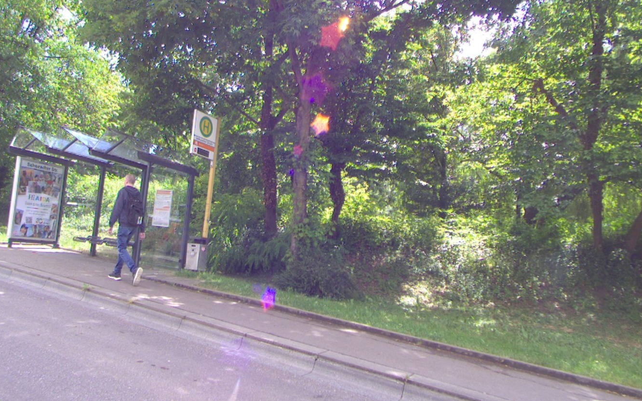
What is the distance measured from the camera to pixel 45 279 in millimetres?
7479

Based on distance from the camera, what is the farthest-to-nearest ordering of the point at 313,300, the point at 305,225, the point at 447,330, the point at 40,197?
the point at 40,197 > the point at 305,225 > the point at 313,300 > the point at 447,330

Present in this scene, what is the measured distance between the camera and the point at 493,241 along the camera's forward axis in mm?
13757

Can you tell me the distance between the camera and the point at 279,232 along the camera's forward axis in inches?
574

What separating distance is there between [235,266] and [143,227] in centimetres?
449

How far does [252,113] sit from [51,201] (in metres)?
6.08

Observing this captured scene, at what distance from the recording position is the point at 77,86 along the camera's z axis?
2208 centimetres

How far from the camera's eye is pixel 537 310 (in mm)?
10556

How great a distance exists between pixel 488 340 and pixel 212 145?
6584 millimetres

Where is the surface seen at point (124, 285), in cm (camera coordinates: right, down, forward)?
(-341, 142, 791)

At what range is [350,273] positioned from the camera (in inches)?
493

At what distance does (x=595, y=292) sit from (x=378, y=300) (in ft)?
15.8

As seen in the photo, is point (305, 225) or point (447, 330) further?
point (305, 225)

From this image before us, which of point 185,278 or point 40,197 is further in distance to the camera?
point 40,197

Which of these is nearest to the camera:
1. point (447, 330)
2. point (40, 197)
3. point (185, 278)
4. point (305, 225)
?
point (447, 330)

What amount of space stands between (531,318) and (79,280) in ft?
28.7

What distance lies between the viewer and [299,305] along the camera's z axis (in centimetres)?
783

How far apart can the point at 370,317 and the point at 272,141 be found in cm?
778

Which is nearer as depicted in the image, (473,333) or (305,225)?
(473,333)

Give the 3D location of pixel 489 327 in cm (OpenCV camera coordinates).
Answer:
(306, 225, 893)

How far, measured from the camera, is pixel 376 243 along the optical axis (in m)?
14.2

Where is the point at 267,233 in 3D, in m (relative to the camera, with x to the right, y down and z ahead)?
(-1.67, 0.97, 14.63)

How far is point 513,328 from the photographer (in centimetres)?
924
